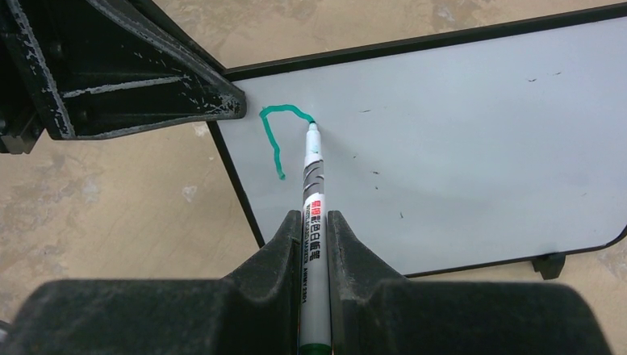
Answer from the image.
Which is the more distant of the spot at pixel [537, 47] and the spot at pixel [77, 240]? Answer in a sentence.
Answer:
The spot at pixel [77, 240] is deeper.
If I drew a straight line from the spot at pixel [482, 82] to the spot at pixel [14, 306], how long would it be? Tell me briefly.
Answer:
About 18.1 in, straight-line.
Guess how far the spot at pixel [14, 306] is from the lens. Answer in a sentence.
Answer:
The spot at pixel [14, 306] sits about 13.8 in away.
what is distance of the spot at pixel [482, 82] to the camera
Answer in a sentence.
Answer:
It's roughly 7.3 in from the lens.
